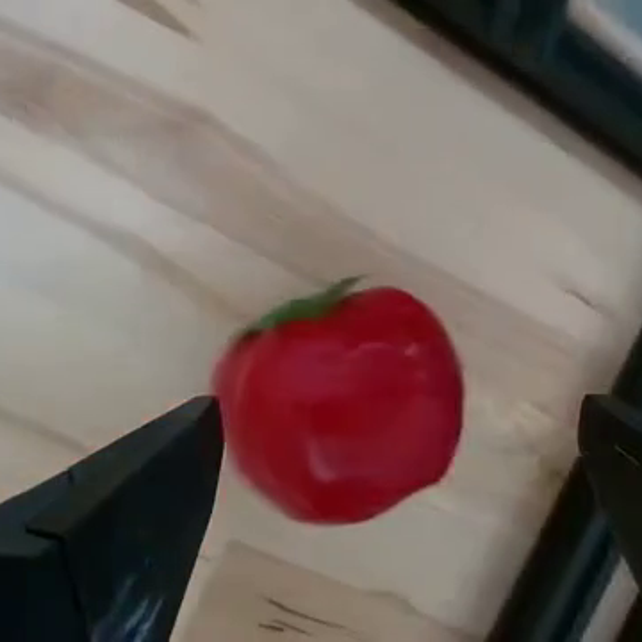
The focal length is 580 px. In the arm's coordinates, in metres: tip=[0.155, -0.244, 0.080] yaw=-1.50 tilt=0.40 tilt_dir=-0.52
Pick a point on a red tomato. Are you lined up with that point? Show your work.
Red tomato: pixel (337, 382)
Going straight down, the gripper lands at: (361, 402)
Gap right in the picture ≈ -0.006 m
Gap up in the picture ≈ 0.004 m
Picture right, in the arm's axes = (cos(yaw), sin(yaw)) = (cos(-1.50), sin(-1.50)) = (0.071, -0.997)
Picture up, in the arm's axes = (-sin(yaw), cos(yaw)) = (0.997, 0.071)
Move = gap right × picture right + gap up × picture up = -0.006 × (0.071, -0.997) + 0.004 × (0.997, 0.071) = (0.004, 0.006) m
New position = tip + move = (0.155, -0.244) + (0.004, 0.006) = (0.159, -0.238) m
Length of the move = √(0.004² + 0.006²) = 0.007 m
Lined up (within 0.02 m)? 0.007 < 0.02, so yes
